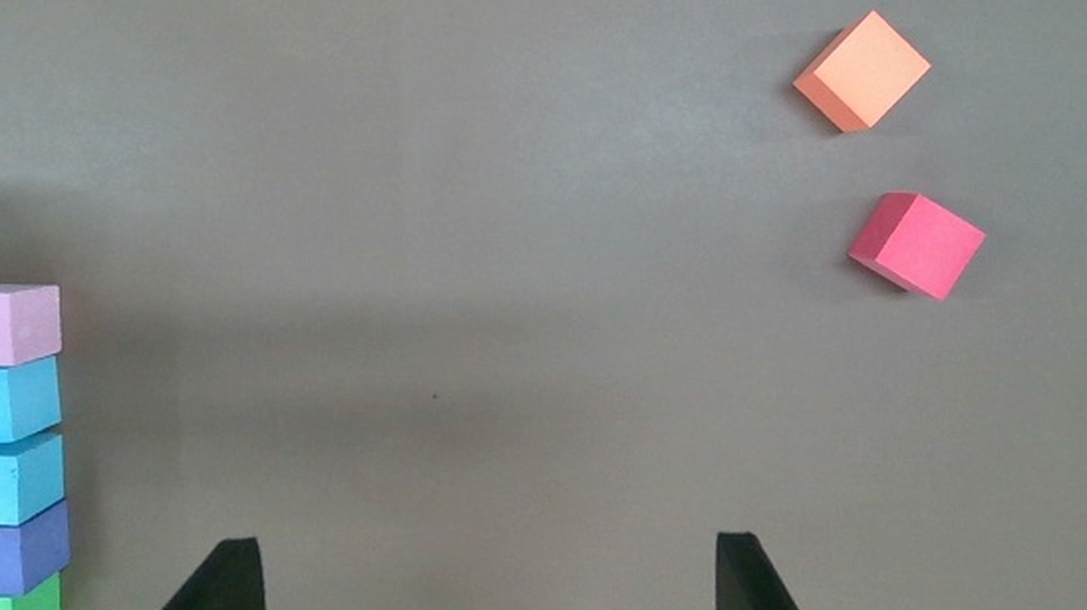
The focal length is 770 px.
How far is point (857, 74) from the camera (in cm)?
56.0
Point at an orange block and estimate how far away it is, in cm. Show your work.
Pixel: (861, 76)
Edges: (831, 43), (892, 105)
Apparent span = sqrt((892 - 831)^2 + (105 - 43)^2) = 87 px
Physical span: about 6.4 cm
Depth = focal length * physical span / apparent span = 770 * 6.4 / 87 = 56.6 cm
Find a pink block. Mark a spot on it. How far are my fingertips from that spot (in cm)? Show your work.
Where the fingertips would meet: pixel (490, 549), depth: about 16.4 cm
Pink block: pixel (915, 241), depth: about 57.4 cm
Ahead = object depth - fingertip depth = 57.4 - 16.4 = 41.0 cm
Right of the fingertips: about 29.1 cm
Down from the fingertips: about -8.1 cm
Distance = sqrt(ahead^2 + right^2 + down^2) = sqrt(41.0^2 + 29.1^2 + (-8.1)^2) = 50.9 cm
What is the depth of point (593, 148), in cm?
63.1
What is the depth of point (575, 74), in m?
0.626
